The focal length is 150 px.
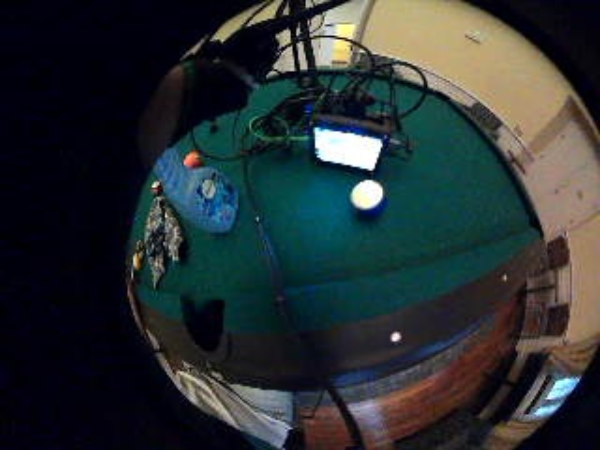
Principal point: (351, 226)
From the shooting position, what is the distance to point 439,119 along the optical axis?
1.284 ft

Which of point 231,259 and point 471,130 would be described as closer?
point 231,259

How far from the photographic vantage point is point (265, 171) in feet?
0.832

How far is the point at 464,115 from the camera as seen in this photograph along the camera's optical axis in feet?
1.483

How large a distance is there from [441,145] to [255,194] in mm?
455

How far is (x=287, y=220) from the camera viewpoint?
8.90 inches

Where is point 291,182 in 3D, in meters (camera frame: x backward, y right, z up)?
(-0.249, -0.106, 0.077)

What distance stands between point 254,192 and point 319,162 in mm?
132

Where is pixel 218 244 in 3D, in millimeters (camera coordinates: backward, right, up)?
(-198, -231, -31)

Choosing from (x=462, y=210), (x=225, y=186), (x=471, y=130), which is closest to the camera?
(x=225, y=186)

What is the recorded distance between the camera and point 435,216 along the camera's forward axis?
0.833 ft

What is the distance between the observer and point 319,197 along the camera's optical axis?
0.801ft

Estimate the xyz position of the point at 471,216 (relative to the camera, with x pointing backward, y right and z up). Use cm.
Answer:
(-26.4, 25.7, 2.2)

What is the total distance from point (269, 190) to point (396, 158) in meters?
0.255

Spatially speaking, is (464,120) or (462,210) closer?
(462,210)

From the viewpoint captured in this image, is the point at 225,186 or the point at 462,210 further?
the point at 462,210

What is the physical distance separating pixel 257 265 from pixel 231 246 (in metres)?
0.063

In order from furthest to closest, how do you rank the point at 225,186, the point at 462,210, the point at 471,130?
the point at 471,130
the point at 462,210
the point at 225,186

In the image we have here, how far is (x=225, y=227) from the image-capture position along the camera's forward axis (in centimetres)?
19.7

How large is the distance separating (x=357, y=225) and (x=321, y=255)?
70mm

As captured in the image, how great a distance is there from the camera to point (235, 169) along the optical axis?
25.2cm

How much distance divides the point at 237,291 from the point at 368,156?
0.291 meters

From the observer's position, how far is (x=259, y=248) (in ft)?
0.681
